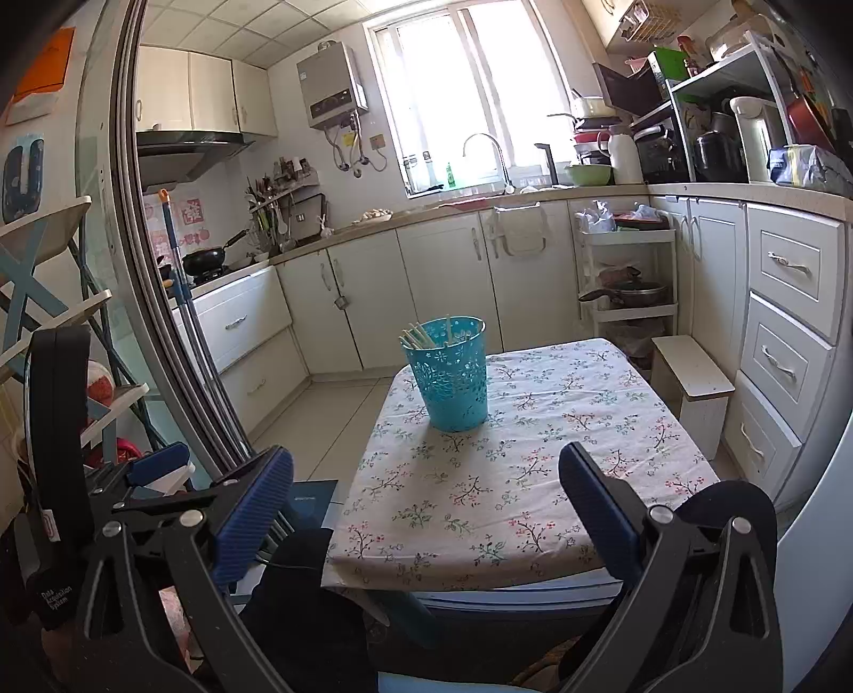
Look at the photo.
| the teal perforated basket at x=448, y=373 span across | 10.9 cm |
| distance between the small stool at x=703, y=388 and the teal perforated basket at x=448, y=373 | 72.8 cm |
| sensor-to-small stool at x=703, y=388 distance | 63.9 cm |
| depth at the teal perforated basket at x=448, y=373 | 47.1 cm |
